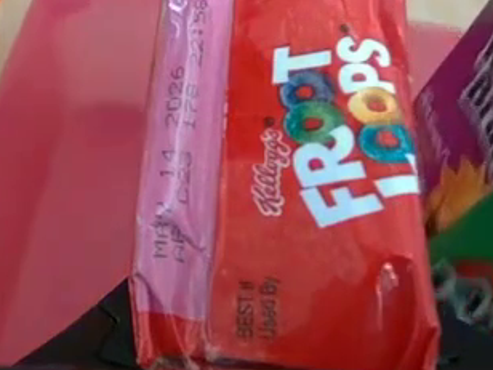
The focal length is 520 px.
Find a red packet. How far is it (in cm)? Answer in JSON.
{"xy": [288, 324], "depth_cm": 5.9}
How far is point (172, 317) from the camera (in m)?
0.061
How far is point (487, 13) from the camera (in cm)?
16.3
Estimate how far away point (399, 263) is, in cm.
6.0
